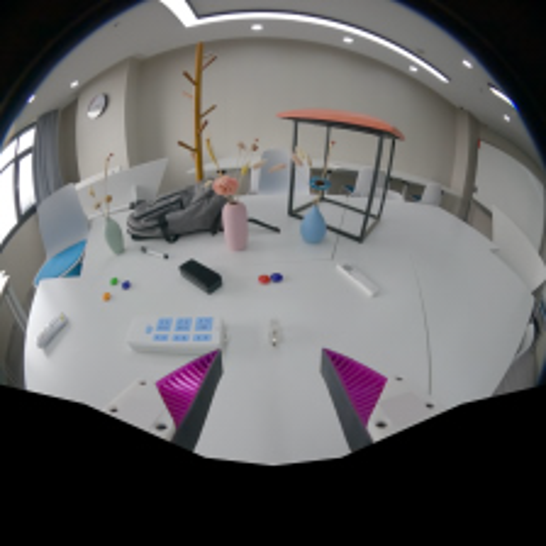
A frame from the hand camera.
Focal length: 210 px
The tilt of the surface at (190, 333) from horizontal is 2°.
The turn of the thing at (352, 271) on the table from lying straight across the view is 65°.
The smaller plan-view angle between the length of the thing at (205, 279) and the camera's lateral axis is 33°.
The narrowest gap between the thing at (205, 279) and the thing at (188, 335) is 10.0 centimeters.
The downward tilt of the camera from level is 38°.
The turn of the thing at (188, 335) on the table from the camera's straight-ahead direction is 83°.
